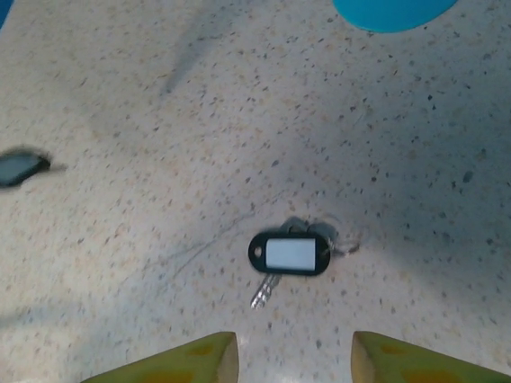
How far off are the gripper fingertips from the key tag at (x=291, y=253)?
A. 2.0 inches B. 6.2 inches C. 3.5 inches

C

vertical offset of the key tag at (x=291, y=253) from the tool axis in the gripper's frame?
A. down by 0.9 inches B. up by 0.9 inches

A

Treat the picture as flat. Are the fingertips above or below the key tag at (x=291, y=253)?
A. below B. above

A

